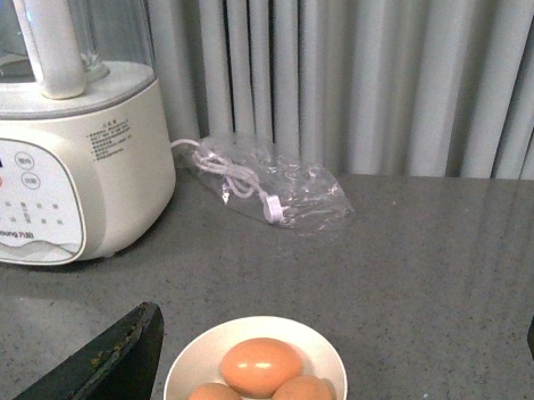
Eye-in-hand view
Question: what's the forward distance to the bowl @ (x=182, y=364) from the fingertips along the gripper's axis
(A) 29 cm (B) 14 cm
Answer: (B) 14 cm

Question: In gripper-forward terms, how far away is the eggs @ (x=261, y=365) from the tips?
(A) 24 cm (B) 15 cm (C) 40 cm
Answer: (B) 15 cm

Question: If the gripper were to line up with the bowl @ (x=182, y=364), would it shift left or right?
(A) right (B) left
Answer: (B) left

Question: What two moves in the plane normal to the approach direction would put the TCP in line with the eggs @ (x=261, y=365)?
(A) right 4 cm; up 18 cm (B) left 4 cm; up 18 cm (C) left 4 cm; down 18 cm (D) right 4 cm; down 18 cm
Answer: (C) left 4 cm; down 18 cm

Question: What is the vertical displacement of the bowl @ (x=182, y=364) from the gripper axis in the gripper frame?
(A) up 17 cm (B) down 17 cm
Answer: (B) down 17 cm

